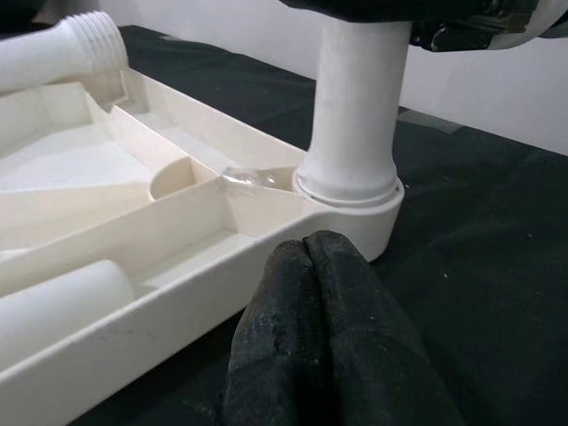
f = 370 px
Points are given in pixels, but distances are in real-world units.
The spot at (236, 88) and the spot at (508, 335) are thirty-eight centimetres apart.
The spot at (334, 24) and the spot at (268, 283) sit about twelve centimetres from each other.
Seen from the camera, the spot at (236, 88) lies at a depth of forty-five centimetres.
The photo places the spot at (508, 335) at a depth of eighteen centimetres.
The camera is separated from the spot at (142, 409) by fourteen centimetres.
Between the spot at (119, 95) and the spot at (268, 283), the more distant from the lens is the spot at (119, 95).
